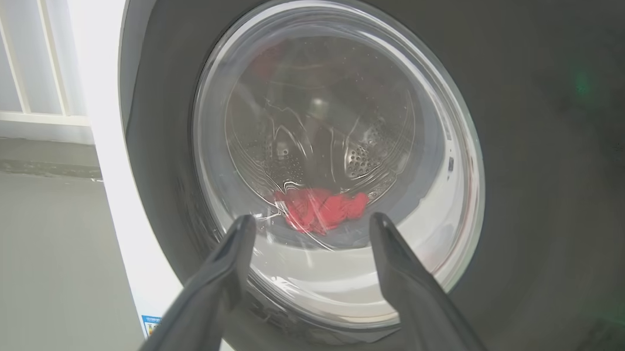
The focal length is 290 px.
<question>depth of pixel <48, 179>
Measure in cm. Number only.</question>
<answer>116.6</answer>
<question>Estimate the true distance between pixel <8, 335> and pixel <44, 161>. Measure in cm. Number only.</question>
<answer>80.6</answer>
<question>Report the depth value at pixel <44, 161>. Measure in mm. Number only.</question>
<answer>1125</answer>
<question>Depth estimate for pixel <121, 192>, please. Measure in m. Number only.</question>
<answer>0.361</answer>
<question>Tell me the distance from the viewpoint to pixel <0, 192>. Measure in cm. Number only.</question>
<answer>108.8</answer>
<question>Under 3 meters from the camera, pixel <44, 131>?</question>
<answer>yes</answer>
